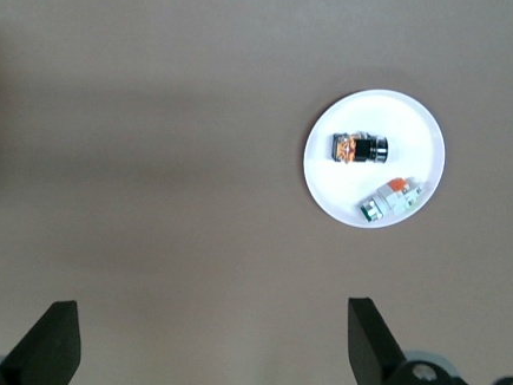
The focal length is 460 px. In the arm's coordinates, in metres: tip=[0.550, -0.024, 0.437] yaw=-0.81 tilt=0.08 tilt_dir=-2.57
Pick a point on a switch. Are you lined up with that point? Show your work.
Switch: at (359, 148)
Where the gripper would land: (236, 120)
Error right in the image ≈ 0.155 m
Error up in the image ≈ -0.032 m
Image right, in the arm's axes = (cos(yaw), sin(yaw)) = (cos(-0.81), sin(-0.81)) = (0.689, -0.724)
Image up, in the arm's axes = (-sin(yaw), cos(yaw)) = (0.724, 0.689)
Move = error right × image right + error up × image up = 0.155 × (0.689, -0.724) + (-0.032) × (0.724, 0.689) = (0.084, -0.134) m
New position = tip + move = (0.550, -0.024) + (0.084, -0.134) = (0.634, -0.158) m
Distance to move = √(0.084² + (-0.134)²) = 0.158 m
Lined up (within 0.02 m)? 0.158 ≥ 0.02, so no
